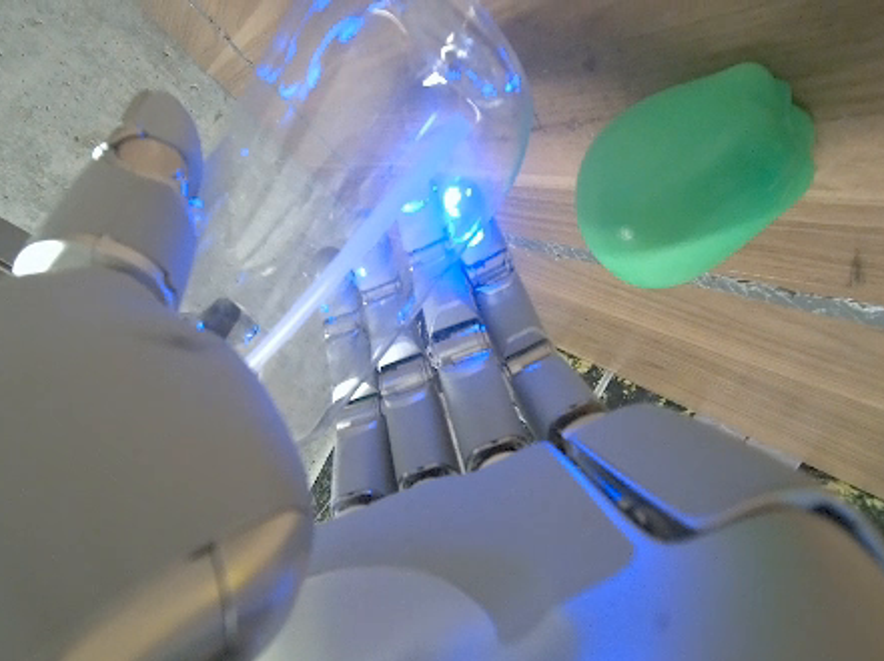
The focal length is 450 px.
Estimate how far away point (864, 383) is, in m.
0.263
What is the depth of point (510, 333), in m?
0.122
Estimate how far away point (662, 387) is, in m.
0.496
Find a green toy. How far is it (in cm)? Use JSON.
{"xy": [696, 173], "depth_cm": 15.4}
